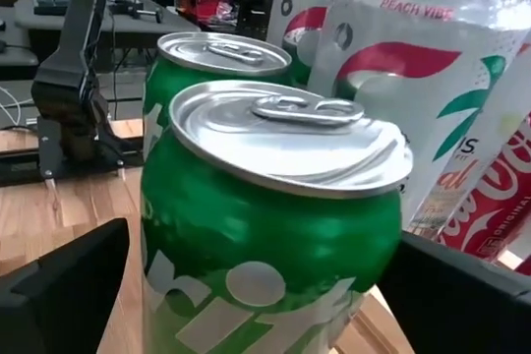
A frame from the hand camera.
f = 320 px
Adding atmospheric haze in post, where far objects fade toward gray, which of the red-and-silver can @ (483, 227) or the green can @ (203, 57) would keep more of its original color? the green can
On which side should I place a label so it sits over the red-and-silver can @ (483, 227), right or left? right
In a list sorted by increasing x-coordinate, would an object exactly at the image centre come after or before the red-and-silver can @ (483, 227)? before
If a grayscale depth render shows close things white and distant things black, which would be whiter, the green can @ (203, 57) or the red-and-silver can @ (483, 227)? the green can
